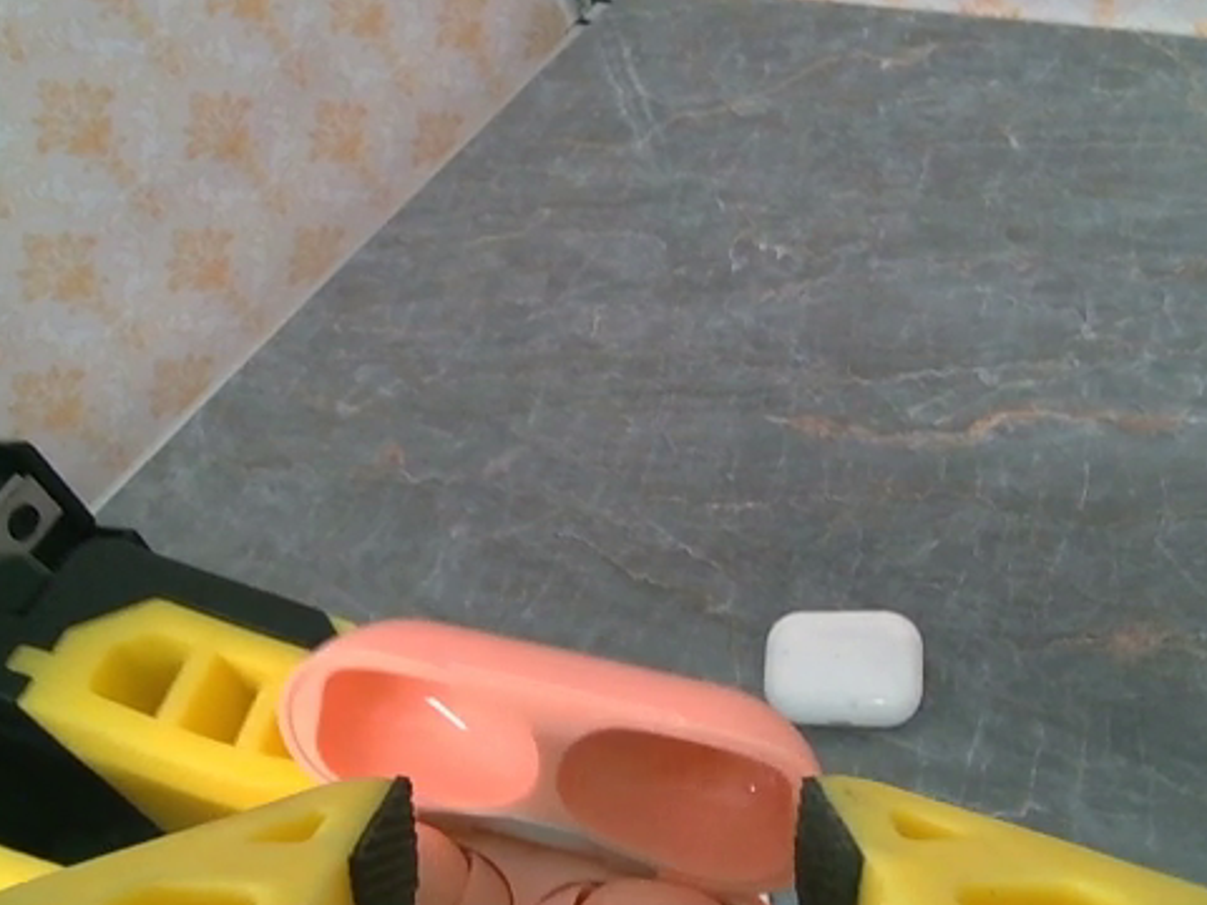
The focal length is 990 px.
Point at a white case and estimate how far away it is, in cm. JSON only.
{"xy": [843, 667], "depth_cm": 37.1}
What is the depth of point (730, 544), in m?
0.444
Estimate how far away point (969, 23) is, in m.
0.603
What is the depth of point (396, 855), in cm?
8.7
